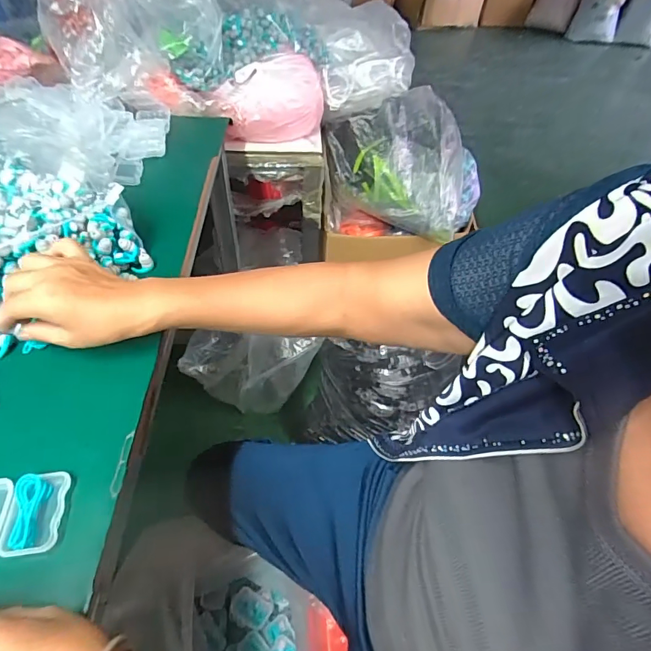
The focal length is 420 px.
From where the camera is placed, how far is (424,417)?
428 millimetres

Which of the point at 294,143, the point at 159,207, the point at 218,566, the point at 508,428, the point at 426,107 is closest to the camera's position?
the point at 508,428

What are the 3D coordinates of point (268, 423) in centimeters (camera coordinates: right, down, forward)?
(-16.1, 27.4, 117.2)

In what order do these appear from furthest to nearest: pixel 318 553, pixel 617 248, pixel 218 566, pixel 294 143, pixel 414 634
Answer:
pixel 294 143 > pixel 218 566 > pixel 318 553 > pixel 414 634 > pixel 617 248

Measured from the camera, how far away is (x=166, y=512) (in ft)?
3.107

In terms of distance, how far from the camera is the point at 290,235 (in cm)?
112.9

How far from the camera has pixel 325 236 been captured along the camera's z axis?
1.005 metres

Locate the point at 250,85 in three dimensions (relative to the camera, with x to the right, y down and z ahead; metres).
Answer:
(-0.136, -0.440, 0.766)

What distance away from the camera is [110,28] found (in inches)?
25.15

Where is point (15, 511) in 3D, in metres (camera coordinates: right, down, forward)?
(-0.219, 0.131, 0.295)

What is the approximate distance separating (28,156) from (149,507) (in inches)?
29.34

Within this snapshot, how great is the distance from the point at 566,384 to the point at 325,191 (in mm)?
812

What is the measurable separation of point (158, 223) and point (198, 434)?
1.879 feet

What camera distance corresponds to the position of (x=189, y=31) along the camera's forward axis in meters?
0.728

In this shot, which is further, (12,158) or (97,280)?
(12,158)

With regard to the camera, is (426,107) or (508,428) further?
(426,107)

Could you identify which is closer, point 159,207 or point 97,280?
point 97,280

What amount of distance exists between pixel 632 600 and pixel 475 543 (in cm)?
10.4

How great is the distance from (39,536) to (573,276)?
1.253ft

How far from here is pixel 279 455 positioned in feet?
1.818

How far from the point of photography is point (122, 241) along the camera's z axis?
46.8 centimetres

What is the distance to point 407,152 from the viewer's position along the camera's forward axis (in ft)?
3.057

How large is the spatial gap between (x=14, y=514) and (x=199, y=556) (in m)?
0.335
